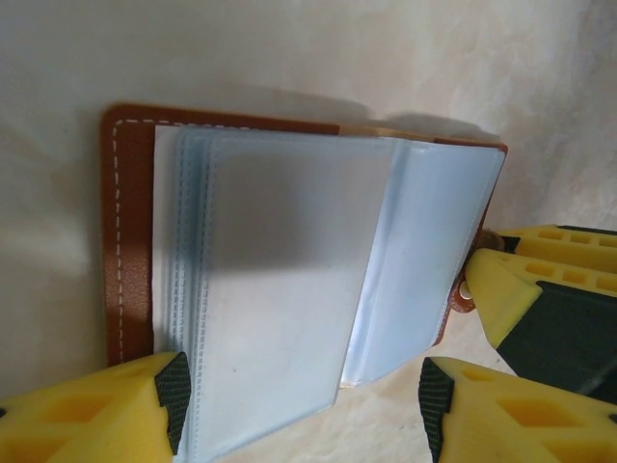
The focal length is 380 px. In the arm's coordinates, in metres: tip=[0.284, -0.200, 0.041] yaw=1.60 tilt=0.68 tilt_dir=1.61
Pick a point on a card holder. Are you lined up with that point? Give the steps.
Card holder: pixel (129, 241)
Where the gripper would land if lowered vertically: (267, 337)
Error right in the picture ≈ -0.028 m
Error up in the picture ≈ 0.036 m
Picture right, in the arm's axes = (cos(yaw), sin(yaw)) = (cos(1.60), sin(1.60)) = (-0.029, 1.000)
Picture up, in the arm's axes = (-sin(yaw), cos(yaw)) = (-1.000, -0.029)
Move = error right × picture right + error up × picture up = -0.028 × (-0.029, 1.000) + 0.036 × (-1.000, -0.029) = (-0.035, -0.029) m
Target = tip + move = (0.284, -0.200) + (-0.035, -0.029) = (0.249, -0.229) m
Length of the move = √((-0.035)² + (-0.029)²) = 0.045 m
Lined up (within 0.02 m)? 0.045 ≥ 0.02, so no
